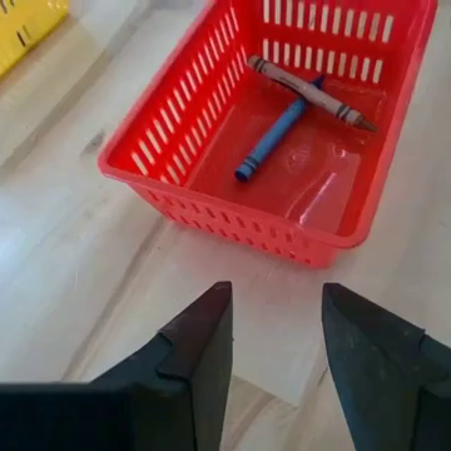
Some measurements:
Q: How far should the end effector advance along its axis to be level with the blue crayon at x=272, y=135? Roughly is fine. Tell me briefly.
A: Estimated 5 inches.
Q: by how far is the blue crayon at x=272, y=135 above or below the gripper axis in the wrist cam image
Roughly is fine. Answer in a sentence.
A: I'd say 1 inch up.
